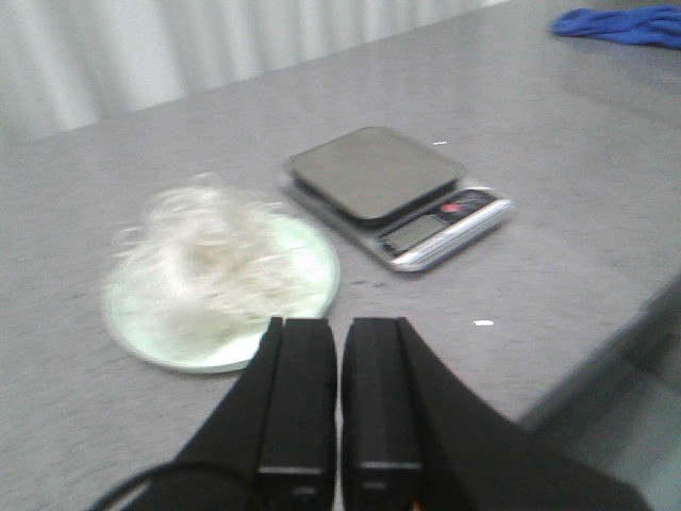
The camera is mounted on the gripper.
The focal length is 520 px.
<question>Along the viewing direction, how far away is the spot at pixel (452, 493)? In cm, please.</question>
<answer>around 6.5 cm</answer>
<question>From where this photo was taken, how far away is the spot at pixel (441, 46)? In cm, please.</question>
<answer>around 90.3 cm</answer>
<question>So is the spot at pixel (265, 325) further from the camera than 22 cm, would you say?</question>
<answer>yes</answer>
